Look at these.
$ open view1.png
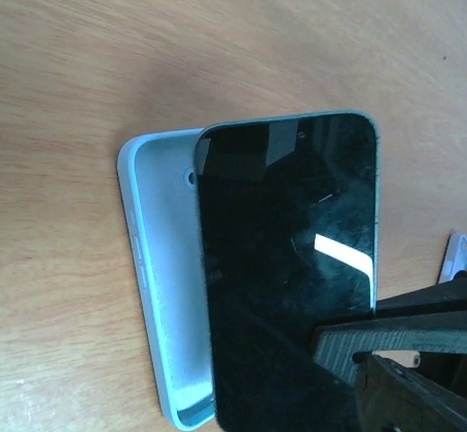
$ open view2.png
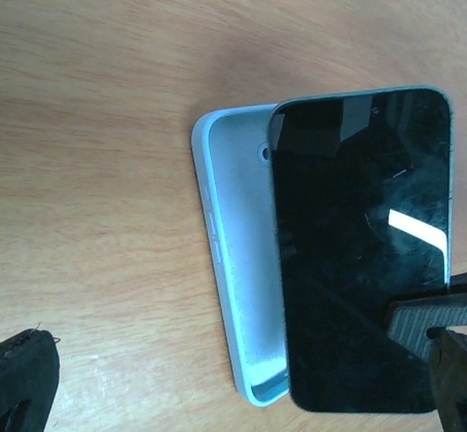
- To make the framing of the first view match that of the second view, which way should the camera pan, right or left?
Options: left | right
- left
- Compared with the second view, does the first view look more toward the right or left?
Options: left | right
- right
